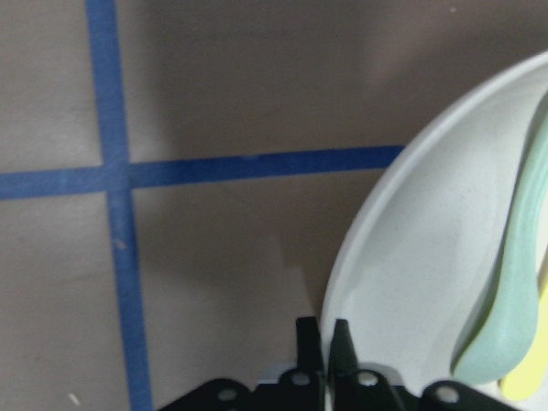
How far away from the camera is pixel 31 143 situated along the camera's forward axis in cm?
16.1

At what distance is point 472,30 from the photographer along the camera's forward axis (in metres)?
0.191

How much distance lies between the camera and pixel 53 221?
0.558 ft

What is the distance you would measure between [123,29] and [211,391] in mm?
129

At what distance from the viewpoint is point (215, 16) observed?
6.47 inches

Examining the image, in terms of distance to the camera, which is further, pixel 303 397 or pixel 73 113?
pixel 73 113

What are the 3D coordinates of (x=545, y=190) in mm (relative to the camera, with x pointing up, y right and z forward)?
(6, 110, 170)

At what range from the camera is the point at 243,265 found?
0.193m

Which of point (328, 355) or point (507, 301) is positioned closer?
point (328, 355)

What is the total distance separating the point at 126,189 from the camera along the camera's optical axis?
173 mm

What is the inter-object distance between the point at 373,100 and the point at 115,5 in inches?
4.32

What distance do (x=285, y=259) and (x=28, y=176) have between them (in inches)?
4.36

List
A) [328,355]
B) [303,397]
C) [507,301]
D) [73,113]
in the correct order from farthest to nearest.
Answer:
[507,301]
[73,113]
[328,355]
[303,397]

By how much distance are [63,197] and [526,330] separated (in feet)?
0.674

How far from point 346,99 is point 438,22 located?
53mm

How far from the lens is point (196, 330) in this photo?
19.7 centimetres

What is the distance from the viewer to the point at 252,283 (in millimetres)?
197

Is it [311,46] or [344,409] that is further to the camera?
[311,46]

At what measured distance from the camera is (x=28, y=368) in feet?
0.599

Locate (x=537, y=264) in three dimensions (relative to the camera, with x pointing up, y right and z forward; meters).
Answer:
(-0.025, 0.114, 0.182)

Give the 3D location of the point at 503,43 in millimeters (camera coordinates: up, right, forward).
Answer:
(76, 107, 197)

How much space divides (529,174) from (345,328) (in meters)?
0.095

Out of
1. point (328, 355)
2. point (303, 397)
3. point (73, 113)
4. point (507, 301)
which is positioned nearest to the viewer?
point (303, 397)
